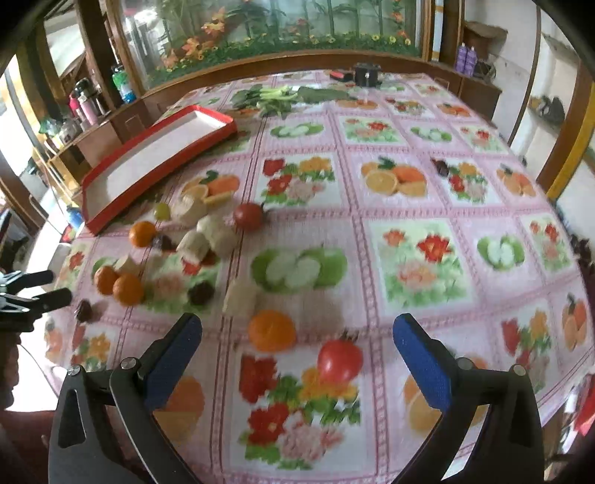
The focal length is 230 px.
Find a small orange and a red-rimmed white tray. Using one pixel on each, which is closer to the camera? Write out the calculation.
Small orange: pixel (271, 330), depth ≈ 15.1 cm
Red-rimmed white tray: pixel (170, 143), depth ≈ 36.1 cm
Comparison: 15.1 < 36.1
Closer: small orange
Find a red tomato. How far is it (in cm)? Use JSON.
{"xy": [339, 357], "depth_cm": 13.6}
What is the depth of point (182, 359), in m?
0.082
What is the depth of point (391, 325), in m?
0.165
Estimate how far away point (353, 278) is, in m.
0.193
